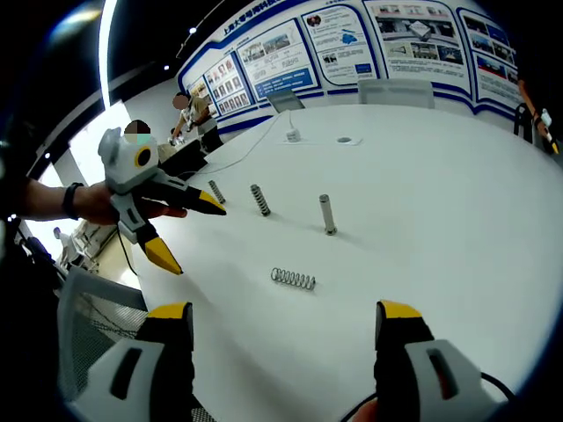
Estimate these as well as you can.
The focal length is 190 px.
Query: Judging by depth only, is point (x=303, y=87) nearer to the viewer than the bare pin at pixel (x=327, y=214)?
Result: no
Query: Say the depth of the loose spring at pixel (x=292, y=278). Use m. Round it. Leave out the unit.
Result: 0.20
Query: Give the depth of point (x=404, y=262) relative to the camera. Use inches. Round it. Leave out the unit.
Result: 7
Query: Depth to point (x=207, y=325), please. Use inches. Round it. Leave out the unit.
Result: 7
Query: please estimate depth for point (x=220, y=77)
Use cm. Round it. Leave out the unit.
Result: 249
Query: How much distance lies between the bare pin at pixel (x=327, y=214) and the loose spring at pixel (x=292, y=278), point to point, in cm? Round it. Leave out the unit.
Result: 9
